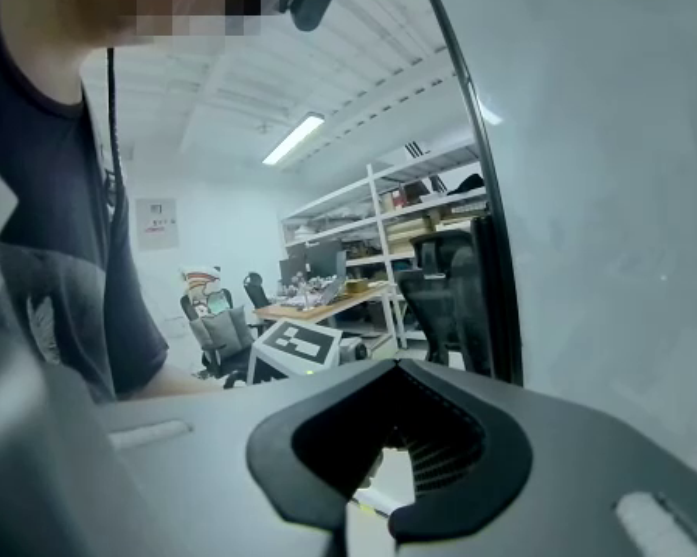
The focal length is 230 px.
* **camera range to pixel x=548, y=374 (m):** 0.13
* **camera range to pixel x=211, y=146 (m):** 2.72
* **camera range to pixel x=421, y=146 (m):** 4.47
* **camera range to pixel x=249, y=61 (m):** 1.46
